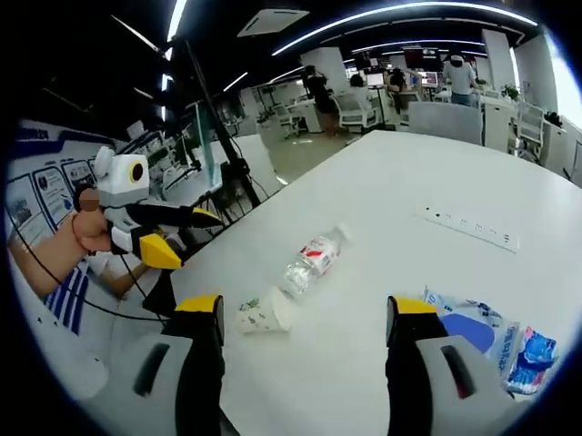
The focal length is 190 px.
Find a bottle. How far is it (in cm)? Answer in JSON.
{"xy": [320, 253], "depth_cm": 33.6}
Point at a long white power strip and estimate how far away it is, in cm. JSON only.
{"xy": [456, 222], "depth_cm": 33.2}
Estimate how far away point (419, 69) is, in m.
1.96
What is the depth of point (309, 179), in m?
0.69
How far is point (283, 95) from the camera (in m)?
4.66
